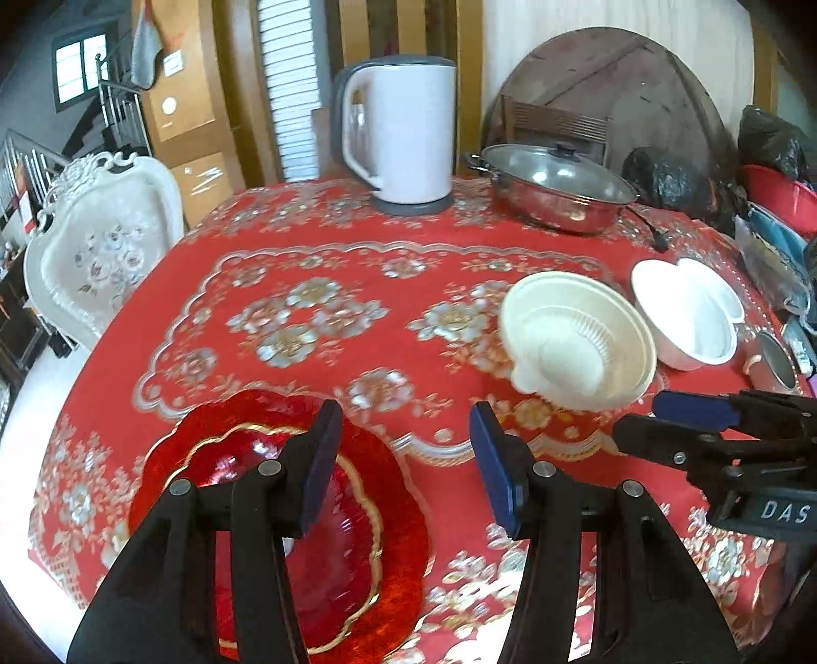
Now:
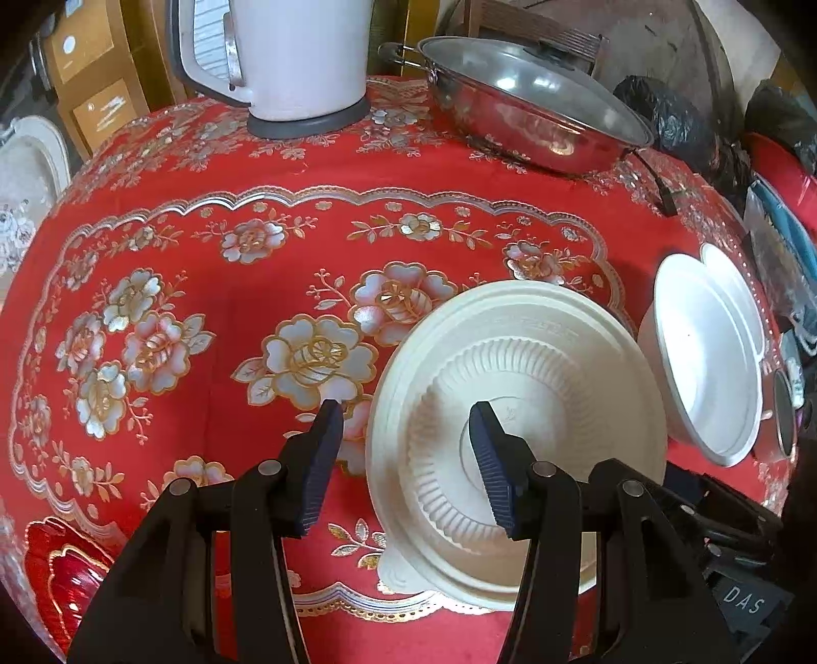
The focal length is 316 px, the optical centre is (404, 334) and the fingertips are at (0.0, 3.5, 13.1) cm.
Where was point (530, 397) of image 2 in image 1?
[574, 337]
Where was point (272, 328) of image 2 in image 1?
[427, 307]
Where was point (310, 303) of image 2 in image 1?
[447, 296]
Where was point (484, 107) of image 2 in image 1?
[527, 195]
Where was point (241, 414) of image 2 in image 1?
[412, 345]
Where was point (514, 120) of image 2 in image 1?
[547, 201]
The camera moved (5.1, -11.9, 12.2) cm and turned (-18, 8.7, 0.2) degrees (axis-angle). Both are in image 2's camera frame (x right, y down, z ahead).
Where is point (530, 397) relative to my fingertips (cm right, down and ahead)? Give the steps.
Match in image 1: (574, 337)
Lens distortion: noticeable, but triangulation still works here
Corrected for the turn = (574, 337) rotated by (18, -8.7, -0.2) degrees = (522, 237)
Parallax in y = 237 − 397 = -160 px
Pixels from centre = 237 − 334 = -97 px
Depth = (focal length × move down − pixels from centre × move ahead) / parallax = (316 × (-11.9) − (-97) × 12.2) / (-160) = (-3760.4 − (-1183.4)) / (-160) = -2577 / (-160) = 16.1 cm
Right of the camera ≈ 6.9 cm
Down from the camera ≈ 3.5 cm
Offset = (right, down, depth) − fingertips = (6.9, 3.5, 16.1) − (0.0, 3.5, 13.1) = (6.9, 0.0, 3.0) cm
Between the fingers? no
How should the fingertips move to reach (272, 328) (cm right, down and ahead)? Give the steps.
Match in image 1: (427, 307)
Lens distortion: small
Corrected for the turn = (427, 307) rotated by (18, -8.7, -0.2) degrees = (378, 200)
Parallax in y = 200 − 328 = -128 px
Pixels from centre = 200 − 334 = -134 px
Depth = (focal length × move down − pixels from centre × move ahead) / parallax = (316 × (-11.9) − (-134) × 12.2) / (-128) = (-3760.4 − (-1634.8)) / (-128) = -2125.6 / (-128) = 16.6 cm
Right of the camera ≈ -7.4 cm
Down from the camera ≈ -0.3 cm
Offset = (right, down, depth) − fingertips = (-7.4, -0.3, 16.6) − (0.0, 3.5, 13.1) = (-7.4, -3.8, 3.5) cm
Between the fingers? no
